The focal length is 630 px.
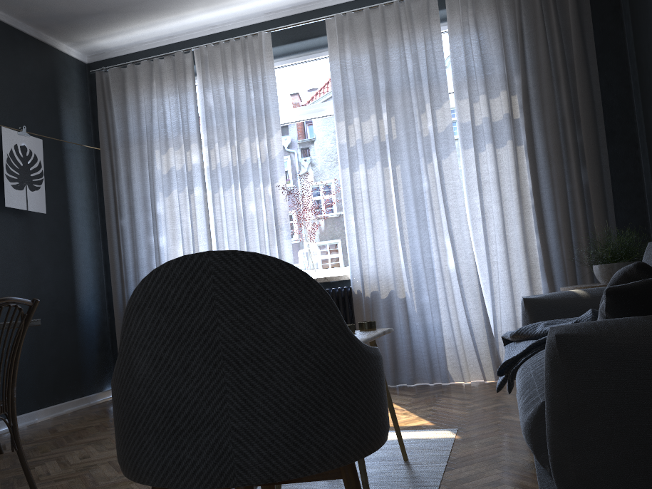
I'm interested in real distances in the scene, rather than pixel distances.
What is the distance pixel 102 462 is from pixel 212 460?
211cm

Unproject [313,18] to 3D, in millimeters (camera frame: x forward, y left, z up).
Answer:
(5046, 102, 1780)

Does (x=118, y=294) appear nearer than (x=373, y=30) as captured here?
No

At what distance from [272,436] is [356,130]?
374 cm

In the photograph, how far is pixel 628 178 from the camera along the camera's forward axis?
4362 millimetres

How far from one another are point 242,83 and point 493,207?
7.10ft

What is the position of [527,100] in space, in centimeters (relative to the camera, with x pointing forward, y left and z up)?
(436, -137, 98)

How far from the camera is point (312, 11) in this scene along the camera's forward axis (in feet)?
16.6

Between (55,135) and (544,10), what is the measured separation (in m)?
3.81

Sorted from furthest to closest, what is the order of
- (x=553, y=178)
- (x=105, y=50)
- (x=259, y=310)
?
(x=105, y=50) → (x=553, y=178) → (x=259, y=310)

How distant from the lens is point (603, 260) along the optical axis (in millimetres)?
3517

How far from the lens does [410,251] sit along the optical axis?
452 centimetres

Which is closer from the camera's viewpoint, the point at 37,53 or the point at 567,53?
the point at 567,53

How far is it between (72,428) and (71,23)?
3072 millimetres

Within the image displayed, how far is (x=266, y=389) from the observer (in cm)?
121

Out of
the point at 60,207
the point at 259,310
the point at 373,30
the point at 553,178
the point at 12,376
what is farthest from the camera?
the point at 60,207

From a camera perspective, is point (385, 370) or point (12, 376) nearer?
point (12, 376)

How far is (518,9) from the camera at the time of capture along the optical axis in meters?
4.40

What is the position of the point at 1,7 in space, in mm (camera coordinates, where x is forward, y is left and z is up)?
(4579, 2345, 1713)

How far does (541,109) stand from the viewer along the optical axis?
438 cm

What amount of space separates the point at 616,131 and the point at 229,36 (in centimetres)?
306

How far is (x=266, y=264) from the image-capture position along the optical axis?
1201 mm

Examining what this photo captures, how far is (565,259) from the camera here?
426 cm
